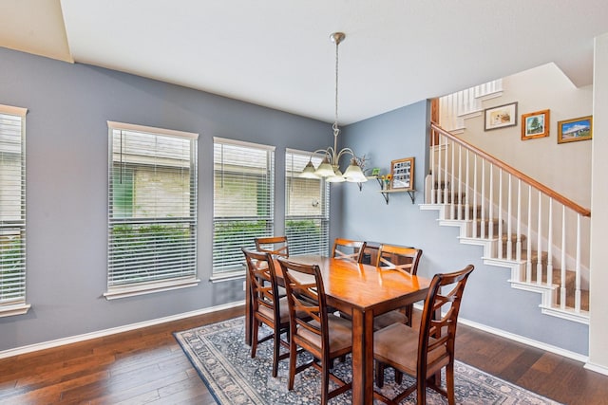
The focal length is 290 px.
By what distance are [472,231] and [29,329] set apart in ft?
15.5

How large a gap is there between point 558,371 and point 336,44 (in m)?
3.36

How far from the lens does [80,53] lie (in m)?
2.69

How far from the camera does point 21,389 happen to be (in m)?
2.12

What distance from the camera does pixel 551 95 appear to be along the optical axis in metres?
3.64

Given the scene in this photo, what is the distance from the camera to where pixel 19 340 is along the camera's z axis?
262 centimetres

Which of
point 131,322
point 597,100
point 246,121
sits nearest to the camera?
point 597,100

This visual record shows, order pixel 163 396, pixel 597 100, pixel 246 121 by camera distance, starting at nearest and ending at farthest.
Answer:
1. pixel 163 396
2. pixel 597 100
3. pixel 246 121

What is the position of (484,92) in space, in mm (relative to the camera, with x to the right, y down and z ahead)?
(2690, -1638, 4238)

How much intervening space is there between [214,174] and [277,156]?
3.30 ft

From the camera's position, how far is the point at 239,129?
3.88 m

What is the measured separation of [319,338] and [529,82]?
4.31m

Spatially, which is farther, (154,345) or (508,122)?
(508,122)

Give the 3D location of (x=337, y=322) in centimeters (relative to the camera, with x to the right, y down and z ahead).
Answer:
(26, 91, 216)

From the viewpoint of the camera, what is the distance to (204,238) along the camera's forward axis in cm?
359

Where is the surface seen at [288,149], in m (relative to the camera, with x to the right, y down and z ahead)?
(-0.24, -0.81, 4.34)

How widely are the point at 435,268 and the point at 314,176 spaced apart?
2238 millimetres

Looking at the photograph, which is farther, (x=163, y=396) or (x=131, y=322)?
(x=131, y=322)

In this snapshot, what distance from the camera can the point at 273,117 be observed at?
13.8 ft

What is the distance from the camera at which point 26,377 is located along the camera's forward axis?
7.45 ft

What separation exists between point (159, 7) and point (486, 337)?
426 cm

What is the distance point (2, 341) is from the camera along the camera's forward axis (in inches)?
101

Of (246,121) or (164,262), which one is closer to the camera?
(164,262)
